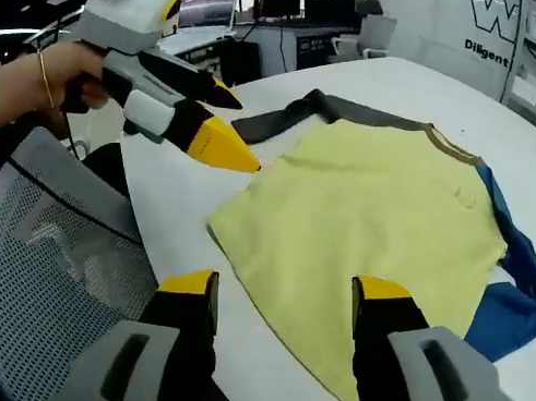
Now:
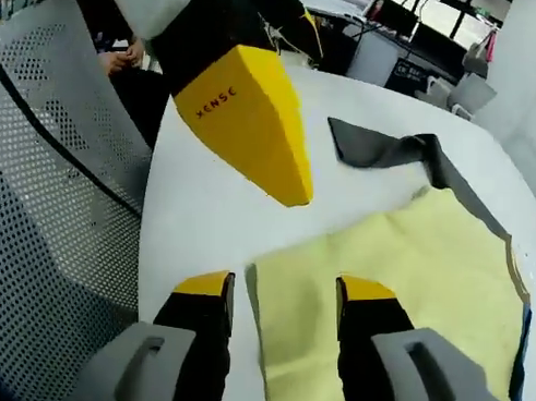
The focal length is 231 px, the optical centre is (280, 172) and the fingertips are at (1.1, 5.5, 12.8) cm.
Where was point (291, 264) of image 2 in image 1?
[230, 211]
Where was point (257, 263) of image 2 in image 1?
[209, 221]
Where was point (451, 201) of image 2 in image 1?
[347, 126]
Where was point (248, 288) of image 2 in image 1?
[210, 234]
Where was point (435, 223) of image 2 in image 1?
[334, 147]
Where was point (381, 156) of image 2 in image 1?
[273, 128]
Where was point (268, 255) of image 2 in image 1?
[215, 213]
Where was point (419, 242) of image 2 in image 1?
[323, 165]
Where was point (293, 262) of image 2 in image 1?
[231, 210]
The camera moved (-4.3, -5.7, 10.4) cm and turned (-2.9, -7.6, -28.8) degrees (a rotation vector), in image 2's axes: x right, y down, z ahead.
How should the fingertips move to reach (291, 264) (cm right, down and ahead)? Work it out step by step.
Same point in image 1: (230, 211)
Lens distortion: small
Corrected for the turn = (230, 211) rotated by (2.9, 7.6, 28.8) degrees = (251, 178)
Parallax in y = 178 - 264 = -86 px
Pixels from centre = 178 - 172 = 6 px
Depth = (focal length * move down - pixels from centre * move ahead) / parallax = (231 * (-5.7) - 6 * 10.4) / (-86) = (-1316.7 - 62.4) / (-86) = -1379.1 / (-86) = 16.0 cm
Right of the camera ≈ 0.8 cm
Down from the camera ≈ 6.8 cm
Offset = (right, down, depth) - fingertips = (0.8, 6.8, 16.0) - (1.1, 5.5, 12.8) = (-0.3, 1.3, 3.2) cm
Between the fingers? no
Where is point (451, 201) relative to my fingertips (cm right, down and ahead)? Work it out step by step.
Same point in image 1: (347, 126)
Lens distortion: too large to triangulate
Estimated depth ≈ 24.6 cm
Right of the camera ≈ 22.8 cm
Down from the camera ≈ 3.9 cm
Offset = (right, down, depth) - fingertips = (22.8, 3.9, 24.6) - (1.1, 5.5, 12.8) = (21.7, -1.6, 11.8) cm
Between the fingers? no
